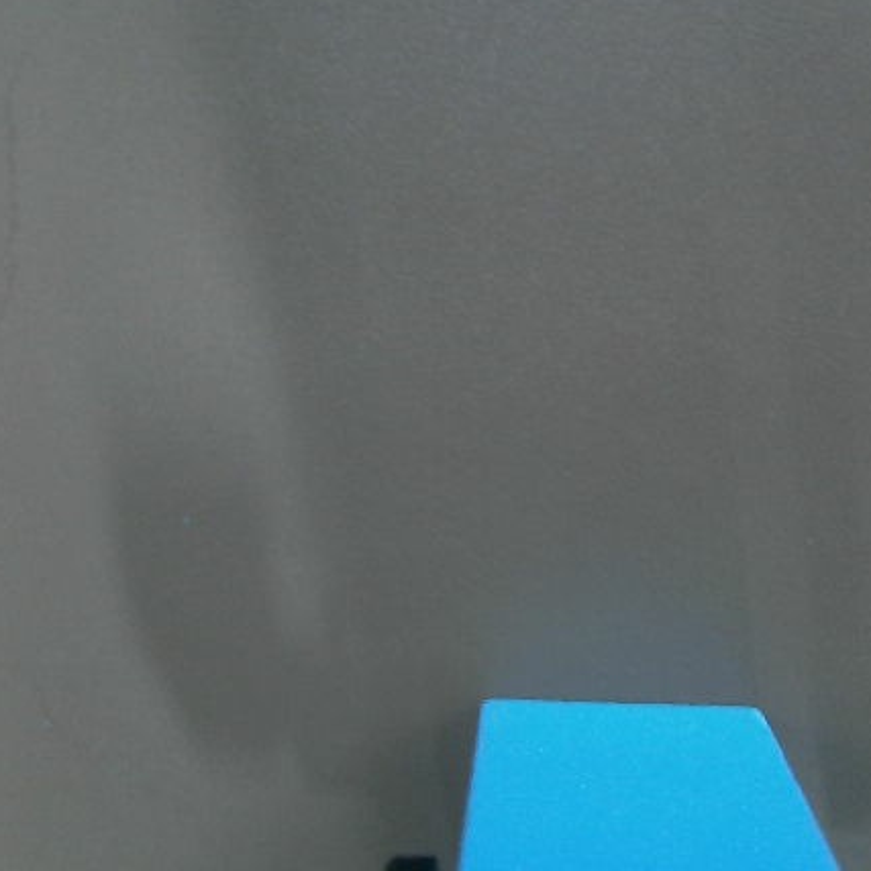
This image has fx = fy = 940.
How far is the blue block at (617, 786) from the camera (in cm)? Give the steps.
Physical size: about 4.6 cm
Opposite edges: (472, 786), (796, 786)
Apparent size = 796 - 472 = 324 px
Distance from the camera = focal length * physical size / apparent size = 940 * 4.6 / 324 = 13.3 cm
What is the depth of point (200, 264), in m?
0.15
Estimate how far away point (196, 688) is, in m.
0.16
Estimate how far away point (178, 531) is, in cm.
15.9
